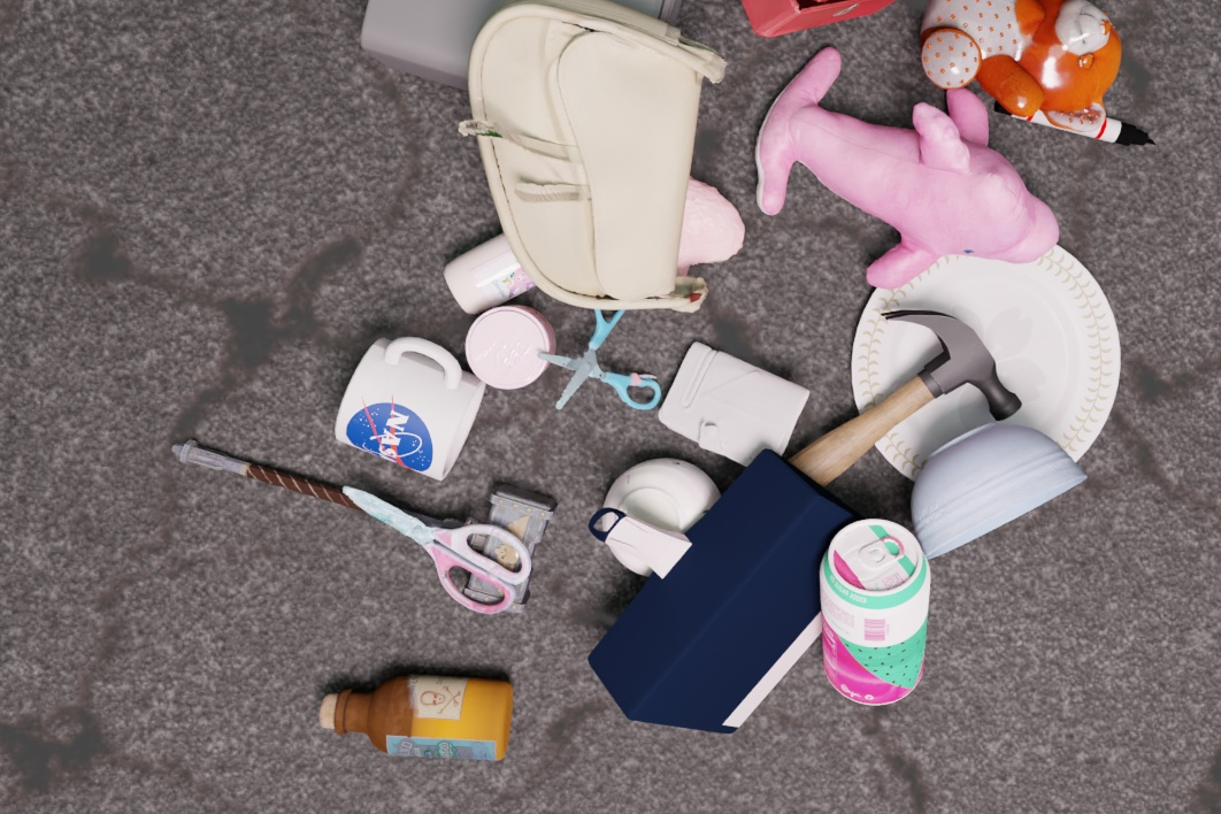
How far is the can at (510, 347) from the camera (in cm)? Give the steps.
Opposite edges: (464, 347), (555, 347)
Physical size parallel to the image plane ≈ 7.6 cm
Apparent size = 555 − 464 = 91 px
Focal length ≈ 1050 px
Distance = focal length × physical size / apparent size = 1050 × 7.6 / 91 = 87.7 cm
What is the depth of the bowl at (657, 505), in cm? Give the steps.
Opposite edges: (699, 468), (616, 558)
Physical size parallel to the image plane ≈ 10.5 cm
Apparent size = √((699 − 616)² + (558 − 468)²) = 122 px
Distance = focal length × physical size / apparent size = 1050 × 10.5 / 122 = 90.4 cm
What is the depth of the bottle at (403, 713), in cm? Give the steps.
Opposite edges: (319, 710), (511, 720)
Physical size parallel to the image plane ≈ 16.6 cm
Apparent size = √((511 − 319)² + (720 − 710)²) = 192 px
Distance = focal length × physical size / apparent size = 1050 × 16.6 / 192 = 90.8 cm
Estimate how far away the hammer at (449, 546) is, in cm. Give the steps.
Opposite edges: (173, 451), (552, 512)
Physical size parallel to the image plane ≈ 32.9 cm
Apparent size = √((552 − 173)² + (512 − 451)²) = 384 px
Distance = focal length × physical size / apparent size = 1050 × 32.9 / 384 = 90.0 cm
